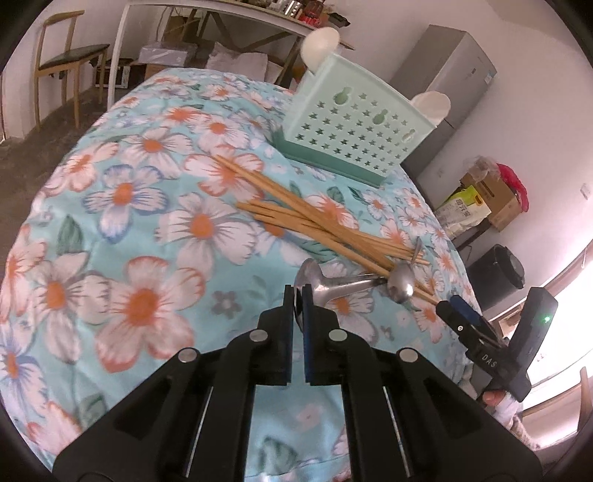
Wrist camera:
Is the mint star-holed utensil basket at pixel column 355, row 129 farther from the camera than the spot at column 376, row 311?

Yep

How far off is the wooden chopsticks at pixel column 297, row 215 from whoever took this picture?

19.5 cm

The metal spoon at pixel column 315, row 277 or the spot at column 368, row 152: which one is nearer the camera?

The metal spoon at pixel column 315, row 277

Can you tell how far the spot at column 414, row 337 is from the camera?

17.7 cm

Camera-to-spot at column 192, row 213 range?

14.7 cm

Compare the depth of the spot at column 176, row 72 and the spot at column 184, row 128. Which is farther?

The spot at column 176, row 72

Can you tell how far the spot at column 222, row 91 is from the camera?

28.2 cm

